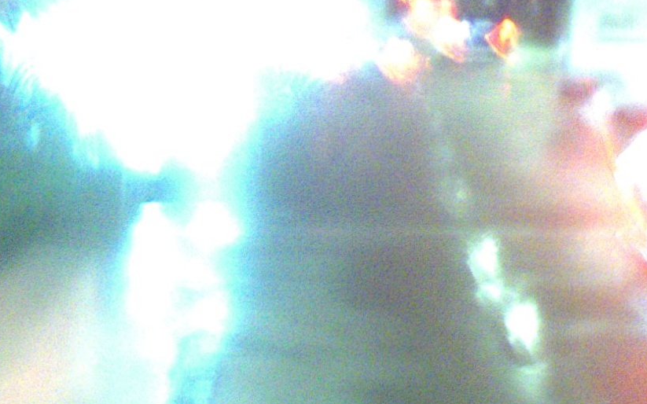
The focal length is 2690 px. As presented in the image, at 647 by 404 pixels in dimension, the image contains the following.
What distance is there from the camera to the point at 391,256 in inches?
674

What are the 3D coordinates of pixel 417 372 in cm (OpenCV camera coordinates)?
(41, 74, 1182)

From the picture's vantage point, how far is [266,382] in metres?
11.6

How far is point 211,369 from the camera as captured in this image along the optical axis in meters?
11.8

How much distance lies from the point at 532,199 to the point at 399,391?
434 inches

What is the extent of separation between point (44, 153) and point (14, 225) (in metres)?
6.62

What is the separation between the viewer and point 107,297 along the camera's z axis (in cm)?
1454

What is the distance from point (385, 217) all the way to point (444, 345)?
22.6ft

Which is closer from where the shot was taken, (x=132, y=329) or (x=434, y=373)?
(x=434, y=373)

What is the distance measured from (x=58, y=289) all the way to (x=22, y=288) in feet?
0.73

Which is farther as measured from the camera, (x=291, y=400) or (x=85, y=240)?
(x=85, y=240)

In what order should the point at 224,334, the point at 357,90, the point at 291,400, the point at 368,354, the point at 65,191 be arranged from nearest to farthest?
1. the point at 291,400
2. the point at 368,354
3. the point at 224,334
4. the point at 65,191
5. the point at 357,90

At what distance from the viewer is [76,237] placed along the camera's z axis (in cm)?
1822

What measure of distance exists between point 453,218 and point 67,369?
9403 millimetres

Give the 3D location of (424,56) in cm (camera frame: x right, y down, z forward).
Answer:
(228, -328, 6126)

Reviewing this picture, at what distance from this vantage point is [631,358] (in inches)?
494

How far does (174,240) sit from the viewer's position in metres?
18.3

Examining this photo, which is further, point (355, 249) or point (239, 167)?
point (239, 167)

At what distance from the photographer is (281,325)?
13560mm

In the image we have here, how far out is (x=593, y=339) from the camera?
516 inches

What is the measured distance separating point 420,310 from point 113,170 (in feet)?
31.7

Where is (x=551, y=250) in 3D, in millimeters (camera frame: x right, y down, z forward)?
(1512, 316, 17978)

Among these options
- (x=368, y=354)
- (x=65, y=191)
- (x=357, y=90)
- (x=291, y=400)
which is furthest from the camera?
(x=357, y=90)
